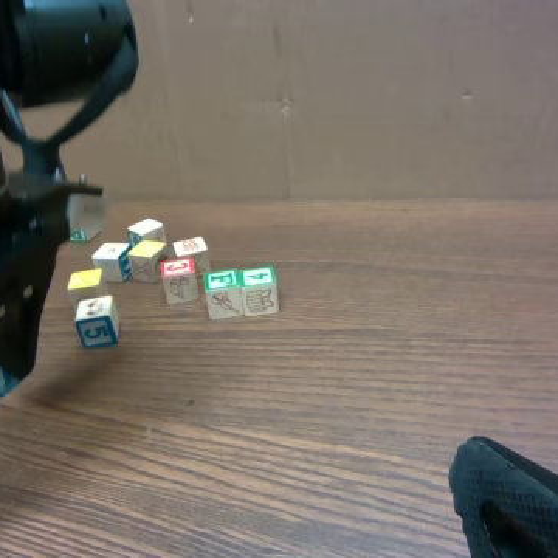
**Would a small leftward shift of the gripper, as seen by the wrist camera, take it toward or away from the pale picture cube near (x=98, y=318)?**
Toward.

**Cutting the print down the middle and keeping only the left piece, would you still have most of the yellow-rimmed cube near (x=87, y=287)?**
Yes.

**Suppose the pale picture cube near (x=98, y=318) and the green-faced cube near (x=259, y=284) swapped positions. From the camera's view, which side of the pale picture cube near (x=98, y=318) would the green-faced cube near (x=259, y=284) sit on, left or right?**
Left.

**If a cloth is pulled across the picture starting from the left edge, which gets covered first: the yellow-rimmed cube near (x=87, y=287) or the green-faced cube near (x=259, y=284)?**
The yellow-rimmed cube.

